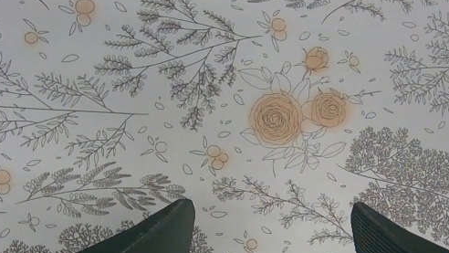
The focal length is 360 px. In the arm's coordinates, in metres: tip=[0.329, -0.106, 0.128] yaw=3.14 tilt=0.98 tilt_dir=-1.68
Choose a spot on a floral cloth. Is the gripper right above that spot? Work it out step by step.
Floral cloth: pixel (275, 85)
Going straight down, the gripper lands at: (246, 206)
Offset right in the picture ≈ 0.020 m
Offset up in the picture ≈ 0.089 m
Picture right, in the arm's axes = (cos(yaw), sin(yaw)) = (cos(3.14), sin(3.14)) = (-1.000, 0.002)
Picture up, in the arm's axes = (-sin(yaw), cos(yaw)) = (-0.002, -1.000)
Move = offset right · picture right + offset up · picture up = 0.020 · (-1.000, 0.002) + 0.089 · (-0.002, -1.000) = (-0.020, -0.089) m
Goal = tip + move = (0.329, -0.106) + (-0.020, -0.089) = (0.309, -0.195) m
Distance to move = √((-0.020)² + (-0.089)²) = 0.091 m
Lined up (within 0.02 m)? 0.091 ≥ 0.02, so no
